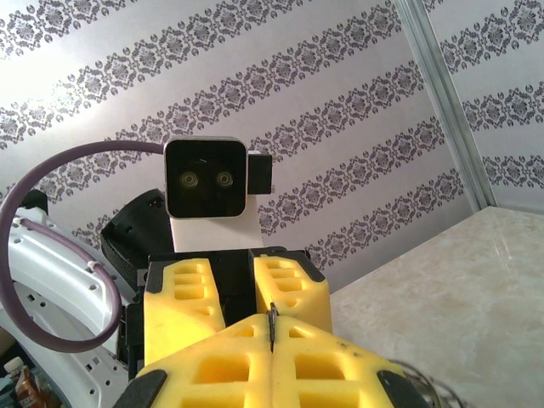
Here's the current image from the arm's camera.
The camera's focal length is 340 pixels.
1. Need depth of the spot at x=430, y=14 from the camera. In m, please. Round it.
Looks like 0.69 metres.
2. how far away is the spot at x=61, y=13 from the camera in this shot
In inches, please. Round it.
About 25 inches.
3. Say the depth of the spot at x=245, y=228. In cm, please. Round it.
The camera is 19 centimetres from the spot at x=245, y=228.
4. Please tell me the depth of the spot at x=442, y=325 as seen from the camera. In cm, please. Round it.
About 49 centimetres.
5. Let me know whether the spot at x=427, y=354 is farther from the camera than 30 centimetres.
yes
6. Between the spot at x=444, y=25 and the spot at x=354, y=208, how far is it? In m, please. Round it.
Best guess: 0.42 metres.
